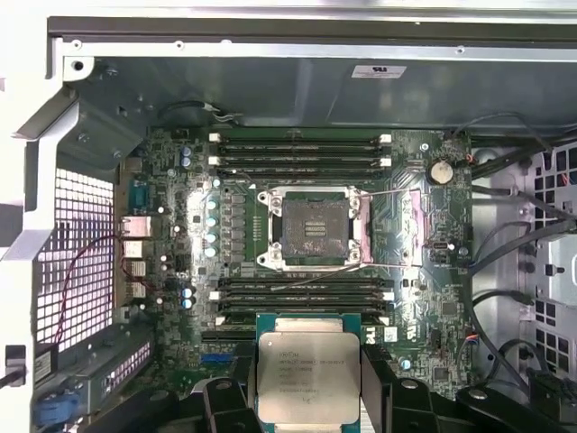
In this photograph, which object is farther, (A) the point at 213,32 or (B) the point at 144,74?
(B) the point at 144,74

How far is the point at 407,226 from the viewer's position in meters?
0.32

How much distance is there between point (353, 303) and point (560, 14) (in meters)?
0.24

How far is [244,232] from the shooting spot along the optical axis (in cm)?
32.0

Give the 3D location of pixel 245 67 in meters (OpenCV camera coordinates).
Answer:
(-0.023, -0.082, 0.190)

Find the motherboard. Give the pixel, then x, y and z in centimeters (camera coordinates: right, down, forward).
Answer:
(170,180), at (-10.6, -3.6, 32.2)

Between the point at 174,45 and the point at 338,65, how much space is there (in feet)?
0.29

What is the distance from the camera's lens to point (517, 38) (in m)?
0.17

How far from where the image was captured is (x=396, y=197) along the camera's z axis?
32.4cm

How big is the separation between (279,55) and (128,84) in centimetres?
10.9

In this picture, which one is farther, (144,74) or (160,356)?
(160,356)

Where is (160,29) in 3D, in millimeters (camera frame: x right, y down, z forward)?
(-62, -93, 172)

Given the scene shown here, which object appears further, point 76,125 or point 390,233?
point 390,233

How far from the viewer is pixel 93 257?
25.2 cm

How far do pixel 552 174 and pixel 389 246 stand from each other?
154mm

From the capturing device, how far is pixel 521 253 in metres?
0.34

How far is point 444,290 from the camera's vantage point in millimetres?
322

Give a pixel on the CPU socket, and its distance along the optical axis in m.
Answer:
(315, 227), 0.319 m

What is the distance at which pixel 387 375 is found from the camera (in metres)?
0.12
